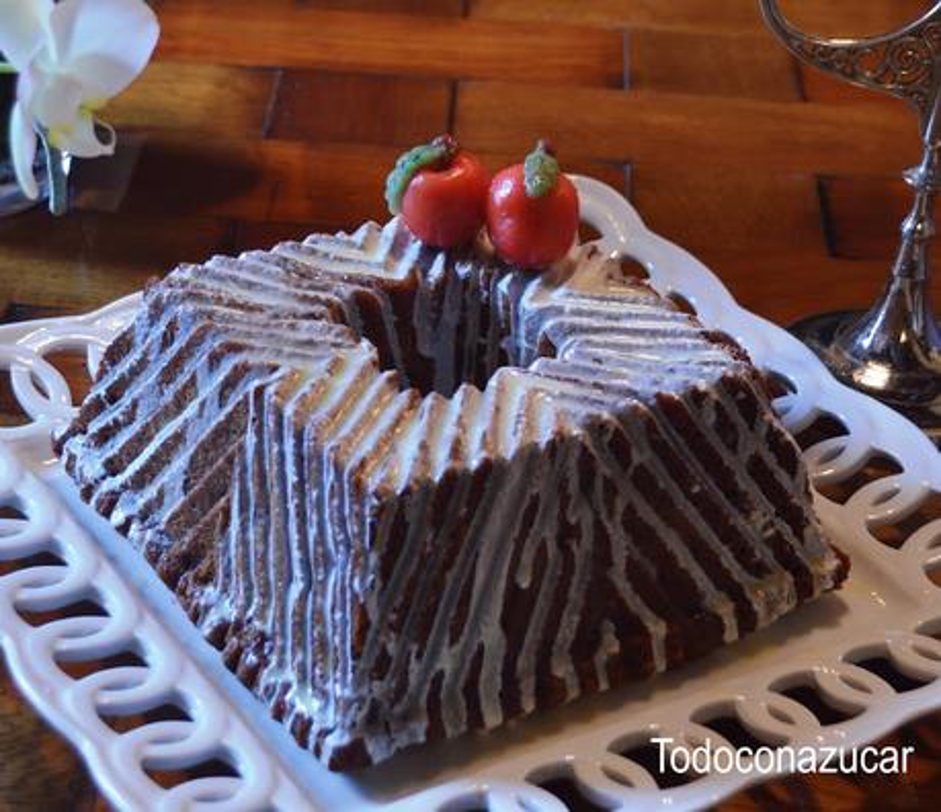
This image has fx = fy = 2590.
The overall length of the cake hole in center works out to 2.7 inches.
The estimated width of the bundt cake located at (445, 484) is 6.9 inches.
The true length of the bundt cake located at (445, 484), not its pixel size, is 10.8 inches.
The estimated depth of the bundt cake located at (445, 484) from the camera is 33.4 inches.
